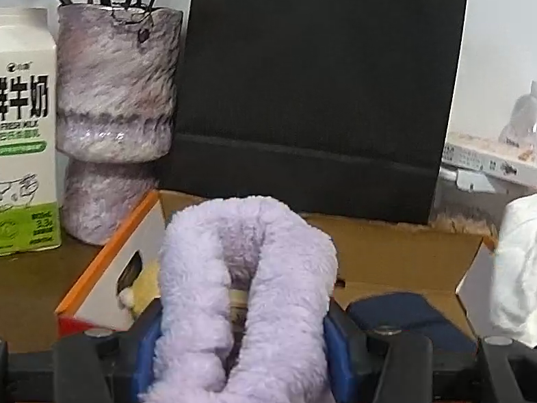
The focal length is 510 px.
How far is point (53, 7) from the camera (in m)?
0.540
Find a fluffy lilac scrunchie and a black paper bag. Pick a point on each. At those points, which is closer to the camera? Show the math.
Fluffy lilac scrunchie: pixel (218, 245), depth: about 14.3 cm
Black paper bag: pixel (317, 68), depth: about 44.8 cm
Compare the depths: 14.3 < 44.8
Closer to the camera: fluffy lilac scrunchie
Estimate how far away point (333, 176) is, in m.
0.471
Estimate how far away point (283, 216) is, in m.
0.149
